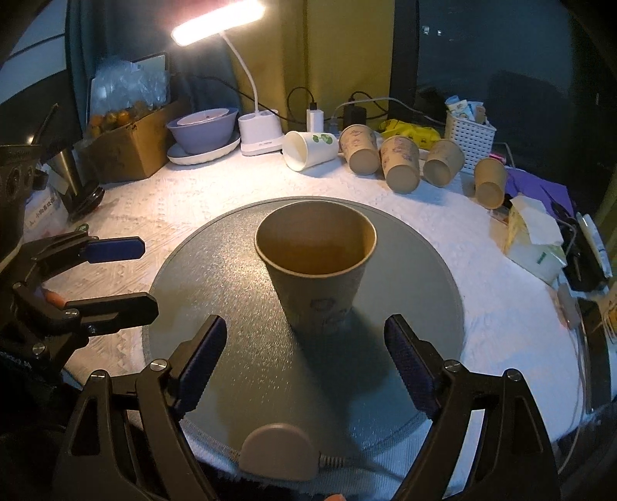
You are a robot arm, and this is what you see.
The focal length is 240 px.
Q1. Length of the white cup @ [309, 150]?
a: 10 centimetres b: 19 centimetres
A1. a: 10 centimetres

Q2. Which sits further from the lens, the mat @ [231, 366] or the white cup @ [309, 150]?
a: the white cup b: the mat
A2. a: the white cup

